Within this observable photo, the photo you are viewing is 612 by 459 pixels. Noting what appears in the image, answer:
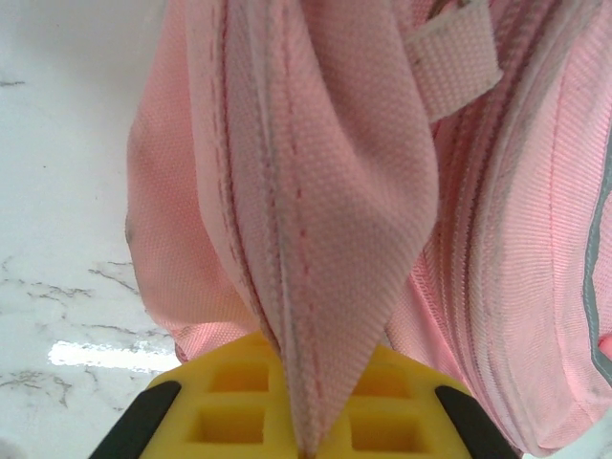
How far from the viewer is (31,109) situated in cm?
11.6

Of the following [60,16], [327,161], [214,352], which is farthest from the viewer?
[60,16]

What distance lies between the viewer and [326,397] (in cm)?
5.7

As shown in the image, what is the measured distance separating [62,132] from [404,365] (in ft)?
0.412

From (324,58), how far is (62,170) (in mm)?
109

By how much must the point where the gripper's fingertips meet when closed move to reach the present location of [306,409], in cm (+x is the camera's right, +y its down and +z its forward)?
(-0.1, -0.3, -4.0)

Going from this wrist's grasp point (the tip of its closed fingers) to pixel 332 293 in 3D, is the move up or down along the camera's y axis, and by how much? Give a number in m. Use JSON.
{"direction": "up", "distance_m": 0.020}

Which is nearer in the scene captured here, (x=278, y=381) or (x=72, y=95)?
(x=278, y=381)

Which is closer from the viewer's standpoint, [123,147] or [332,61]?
[332,61]

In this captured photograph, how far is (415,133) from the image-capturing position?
58 millimetres

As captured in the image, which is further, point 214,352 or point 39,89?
point 39,89

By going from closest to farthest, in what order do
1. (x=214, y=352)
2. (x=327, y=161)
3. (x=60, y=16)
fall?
(x=327, y=161) → (x=214, y=352) → (x=60, y=16)

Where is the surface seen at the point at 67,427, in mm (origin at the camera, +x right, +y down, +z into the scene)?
(-99, 83, 154)

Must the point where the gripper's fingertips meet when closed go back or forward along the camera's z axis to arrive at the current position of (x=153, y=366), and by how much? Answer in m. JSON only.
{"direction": "forward", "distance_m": 0.066}

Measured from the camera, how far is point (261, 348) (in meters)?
0.077

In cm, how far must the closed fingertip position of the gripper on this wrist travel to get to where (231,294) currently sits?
2.4

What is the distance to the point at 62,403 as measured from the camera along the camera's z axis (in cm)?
14.9

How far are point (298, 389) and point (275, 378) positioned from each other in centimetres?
1.2

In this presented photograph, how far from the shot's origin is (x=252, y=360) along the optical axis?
0.072 m

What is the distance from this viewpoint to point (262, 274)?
6.2cm

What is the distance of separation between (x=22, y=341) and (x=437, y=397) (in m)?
0.148

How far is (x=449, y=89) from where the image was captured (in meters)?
0.063

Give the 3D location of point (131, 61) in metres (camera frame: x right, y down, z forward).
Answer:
(-0.058, -0.056, 0.124)

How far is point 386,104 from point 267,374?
52 mm

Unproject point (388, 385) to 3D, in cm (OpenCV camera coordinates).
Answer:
(1.6, 2.9, 6.9)

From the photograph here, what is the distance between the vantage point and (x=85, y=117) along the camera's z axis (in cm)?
12.3
